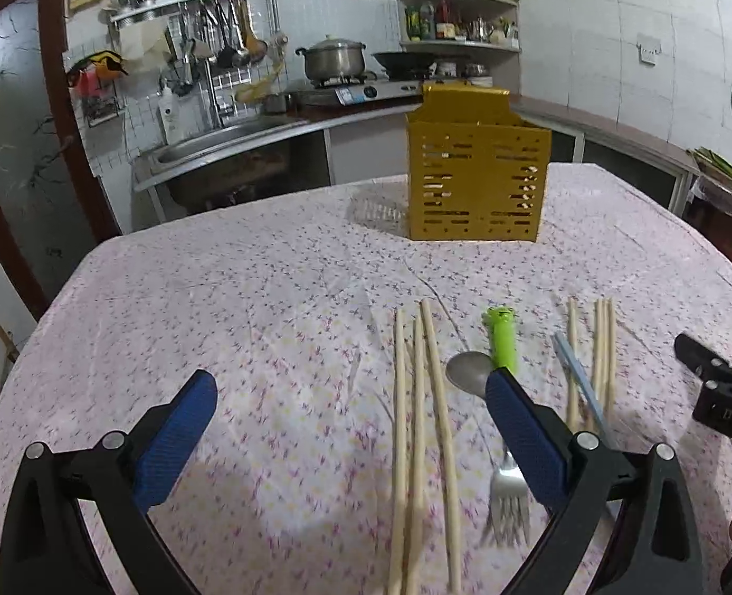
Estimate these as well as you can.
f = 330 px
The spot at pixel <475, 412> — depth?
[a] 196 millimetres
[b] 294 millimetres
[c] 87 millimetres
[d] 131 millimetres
[a] 196 millimetres
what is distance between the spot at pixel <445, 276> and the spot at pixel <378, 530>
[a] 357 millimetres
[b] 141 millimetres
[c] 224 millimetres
[c] 224 millimetres
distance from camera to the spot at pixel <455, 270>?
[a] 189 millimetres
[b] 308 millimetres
[b] 308 millimetres
